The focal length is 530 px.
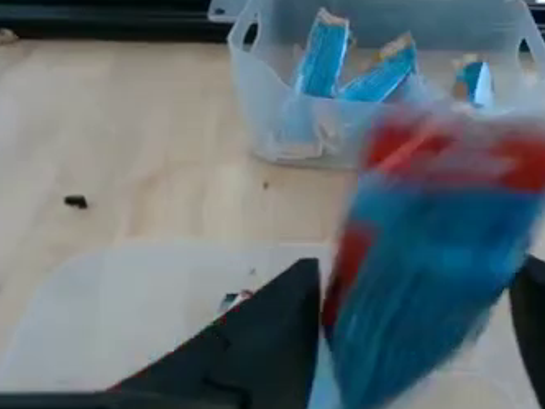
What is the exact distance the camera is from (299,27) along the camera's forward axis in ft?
1.40

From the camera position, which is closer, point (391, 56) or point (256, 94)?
point (256, 94)

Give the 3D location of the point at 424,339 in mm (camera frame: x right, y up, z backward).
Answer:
(27, -24, -92)

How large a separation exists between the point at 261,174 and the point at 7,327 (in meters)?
0.16

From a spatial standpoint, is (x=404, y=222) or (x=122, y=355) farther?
(x=122, y=355)

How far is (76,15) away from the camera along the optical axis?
49.5 centimetres

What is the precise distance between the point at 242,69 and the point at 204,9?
0.22 metres

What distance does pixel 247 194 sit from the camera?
0.34 meters

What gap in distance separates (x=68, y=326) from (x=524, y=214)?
0.24 metres

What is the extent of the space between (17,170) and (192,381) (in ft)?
1.11

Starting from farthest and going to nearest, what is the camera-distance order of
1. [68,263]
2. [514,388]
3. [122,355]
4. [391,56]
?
[391,56], [68,263], [122,355], [514,388]

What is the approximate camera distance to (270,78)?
322mm

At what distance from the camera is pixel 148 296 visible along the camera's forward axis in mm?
285

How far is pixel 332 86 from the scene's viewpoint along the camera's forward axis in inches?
14.69

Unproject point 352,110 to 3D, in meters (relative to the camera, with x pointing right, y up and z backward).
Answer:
(0.049, 0.058, -0.322)

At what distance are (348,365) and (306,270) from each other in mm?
19

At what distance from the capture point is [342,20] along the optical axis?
1.304ft

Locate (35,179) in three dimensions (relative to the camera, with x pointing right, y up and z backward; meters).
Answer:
(-0.144, 0.016, -0.355)

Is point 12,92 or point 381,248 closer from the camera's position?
point 381,248

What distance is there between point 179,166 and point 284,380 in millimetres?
294

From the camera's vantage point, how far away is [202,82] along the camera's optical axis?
0.44 m

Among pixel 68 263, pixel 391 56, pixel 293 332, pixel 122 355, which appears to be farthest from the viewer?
pixel 391 56

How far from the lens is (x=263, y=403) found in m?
0.07
